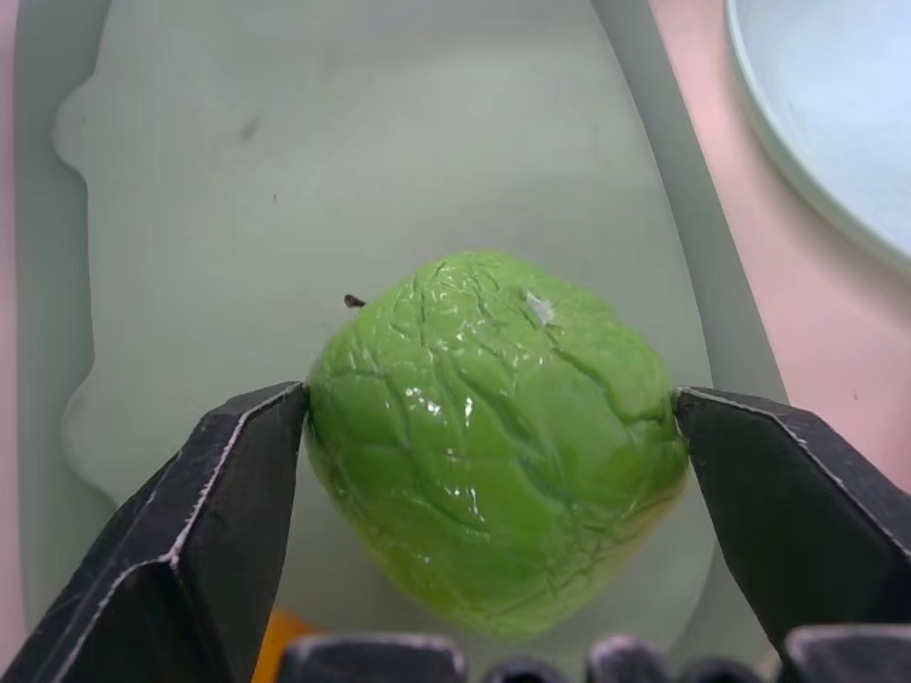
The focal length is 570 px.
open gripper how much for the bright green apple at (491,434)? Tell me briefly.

About 2 in, judging by the image.

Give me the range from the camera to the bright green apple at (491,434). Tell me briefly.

Approximately 3 in.

